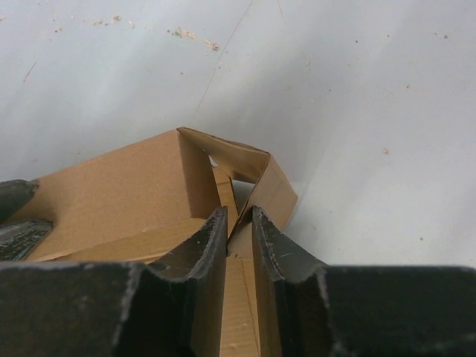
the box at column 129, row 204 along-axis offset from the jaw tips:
0.6 cm
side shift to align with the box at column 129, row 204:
left: 5.8 cm
